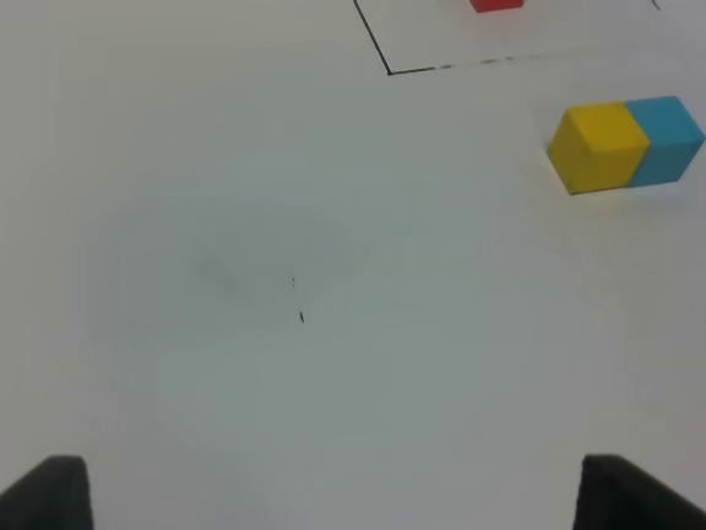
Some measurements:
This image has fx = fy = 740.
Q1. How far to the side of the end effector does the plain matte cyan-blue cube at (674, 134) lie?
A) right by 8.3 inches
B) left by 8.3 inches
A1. A

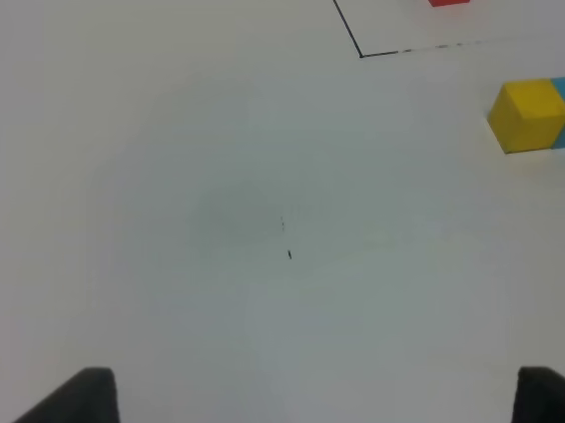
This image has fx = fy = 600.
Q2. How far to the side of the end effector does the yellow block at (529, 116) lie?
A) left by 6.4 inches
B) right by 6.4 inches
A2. B

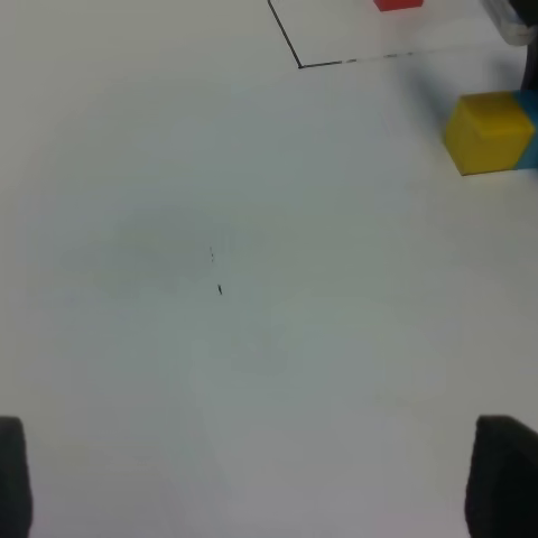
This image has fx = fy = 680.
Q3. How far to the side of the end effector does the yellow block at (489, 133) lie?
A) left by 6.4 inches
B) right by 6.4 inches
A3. B

